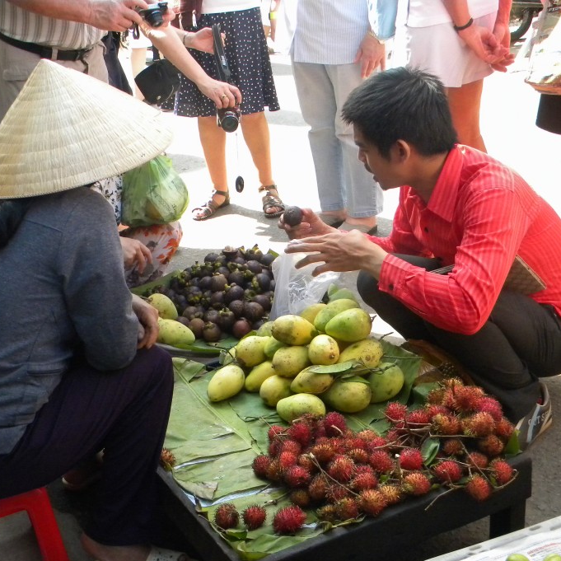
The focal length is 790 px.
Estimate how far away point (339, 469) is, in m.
2.07
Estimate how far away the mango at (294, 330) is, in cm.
273.0
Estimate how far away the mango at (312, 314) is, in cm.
290.6
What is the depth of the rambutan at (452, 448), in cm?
210.2
